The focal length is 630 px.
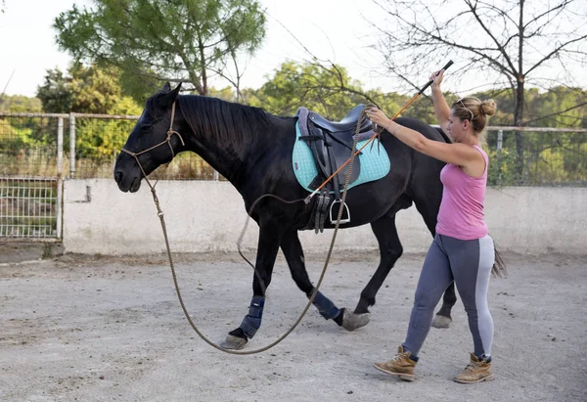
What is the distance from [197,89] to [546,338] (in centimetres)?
921

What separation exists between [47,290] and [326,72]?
639 cm

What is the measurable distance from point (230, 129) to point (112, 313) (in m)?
2.23

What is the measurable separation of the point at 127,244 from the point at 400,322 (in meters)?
4.53

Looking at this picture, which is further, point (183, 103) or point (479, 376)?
point (183, 103)

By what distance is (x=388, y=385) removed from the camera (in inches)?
159

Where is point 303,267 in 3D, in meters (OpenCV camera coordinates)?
(0.09, 0.57, 5.38)

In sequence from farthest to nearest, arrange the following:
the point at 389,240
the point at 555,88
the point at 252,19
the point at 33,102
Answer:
the point at 33,102
the point at 252,19
the point at 555,88
the point at 389,240

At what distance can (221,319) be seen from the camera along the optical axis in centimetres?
577

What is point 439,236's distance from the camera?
4059 millimetres

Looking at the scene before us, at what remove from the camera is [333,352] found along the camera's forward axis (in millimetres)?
4762

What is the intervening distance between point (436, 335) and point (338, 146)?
180 cm

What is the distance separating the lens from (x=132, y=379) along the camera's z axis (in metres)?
4.03

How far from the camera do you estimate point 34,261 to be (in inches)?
331

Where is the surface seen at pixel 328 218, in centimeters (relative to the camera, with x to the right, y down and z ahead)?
(28, 14, 516)

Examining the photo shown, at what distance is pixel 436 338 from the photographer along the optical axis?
5207 millimetres

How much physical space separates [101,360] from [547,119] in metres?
11.8

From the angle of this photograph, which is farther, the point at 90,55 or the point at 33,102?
the point at 33,102

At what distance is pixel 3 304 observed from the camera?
6.19 metres

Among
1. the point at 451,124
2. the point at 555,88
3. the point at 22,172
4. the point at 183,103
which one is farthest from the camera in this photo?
the point at 555,88

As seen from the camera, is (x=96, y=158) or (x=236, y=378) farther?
(x=96, y=158)

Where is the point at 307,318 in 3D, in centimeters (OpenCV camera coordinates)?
(13, 108, 582)

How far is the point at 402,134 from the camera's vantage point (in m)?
3.84
